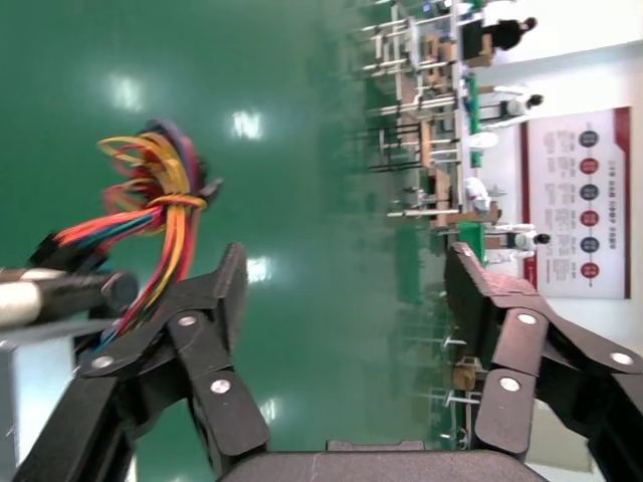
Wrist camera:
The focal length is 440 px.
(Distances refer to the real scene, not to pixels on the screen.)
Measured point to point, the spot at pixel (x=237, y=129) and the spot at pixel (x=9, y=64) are 102.1 cm apart.
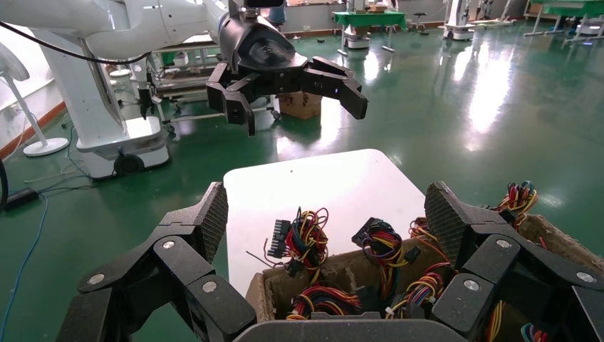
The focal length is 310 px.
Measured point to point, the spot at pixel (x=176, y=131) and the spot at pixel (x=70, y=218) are 121.0 cm apart.
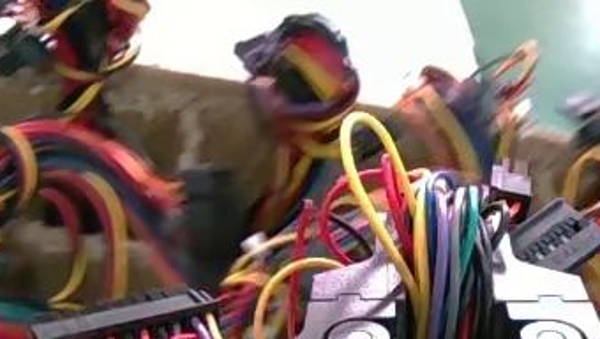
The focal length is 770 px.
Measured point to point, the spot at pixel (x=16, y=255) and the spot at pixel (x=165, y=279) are 5.1 cm apart.
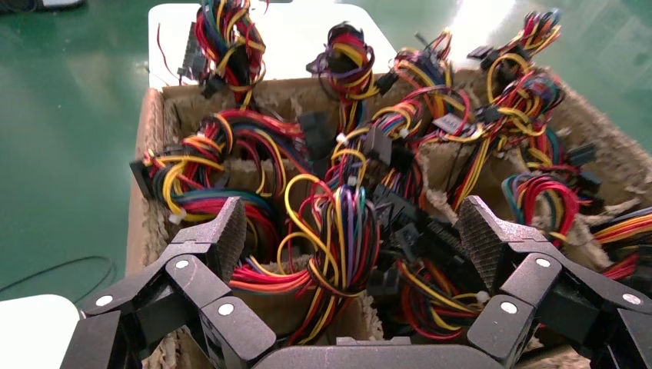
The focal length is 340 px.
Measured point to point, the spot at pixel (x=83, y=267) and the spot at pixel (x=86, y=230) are 13.9 cm apart.
